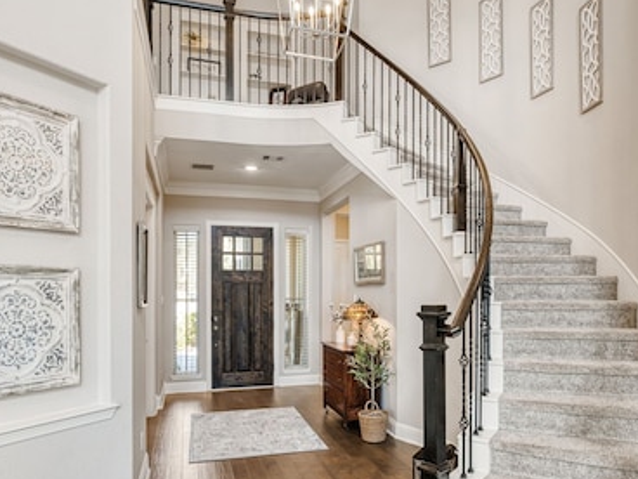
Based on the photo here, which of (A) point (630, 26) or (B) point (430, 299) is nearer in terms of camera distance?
(A) point (630, 26)

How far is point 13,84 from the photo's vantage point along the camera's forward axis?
107 inches

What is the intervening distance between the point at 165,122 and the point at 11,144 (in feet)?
8.75

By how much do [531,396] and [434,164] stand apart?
289 cm

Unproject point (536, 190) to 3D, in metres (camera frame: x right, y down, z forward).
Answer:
(1.99, -0.44, 4.53)

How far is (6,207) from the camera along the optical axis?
8.59ft

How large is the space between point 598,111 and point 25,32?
3.77 meters

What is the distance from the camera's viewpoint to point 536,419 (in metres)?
2.69

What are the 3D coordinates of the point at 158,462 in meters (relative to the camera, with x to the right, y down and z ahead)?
(-1.29, 1.82, 4.12)

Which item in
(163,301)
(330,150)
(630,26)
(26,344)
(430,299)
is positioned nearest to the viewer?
(26,344)

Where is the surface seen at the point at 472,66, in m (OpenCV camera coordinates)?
(1.60, -1.76, 5.31)

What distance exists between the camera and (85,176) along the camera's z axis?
9.76 ft

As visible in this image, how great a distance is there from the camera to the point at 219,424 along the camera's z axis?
526 centimetres

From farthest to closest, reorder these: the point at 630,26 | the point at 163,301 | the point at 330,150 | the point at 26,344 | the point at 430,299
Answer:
1. the point at 163,301
2. the point at 330,150
3. the point at 430,299
4. the point at 630,26
5. the point at 26,344

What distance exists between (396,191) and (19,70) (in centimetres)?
294

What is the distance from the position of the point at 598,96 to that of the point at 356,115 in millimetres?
2509

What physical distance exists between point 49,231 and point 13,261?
228 mm

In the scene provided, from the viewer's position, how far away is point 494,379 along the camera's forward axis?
116 inches

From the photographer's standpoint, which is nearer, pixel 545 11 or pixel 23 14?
pixel 23 14

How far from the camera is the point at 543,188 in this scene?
14.6 feet

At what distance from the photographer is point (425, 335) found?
8.52ft

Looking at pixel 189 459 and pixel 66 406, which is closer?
pixel 66 406

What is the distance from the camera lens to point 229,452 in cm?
432
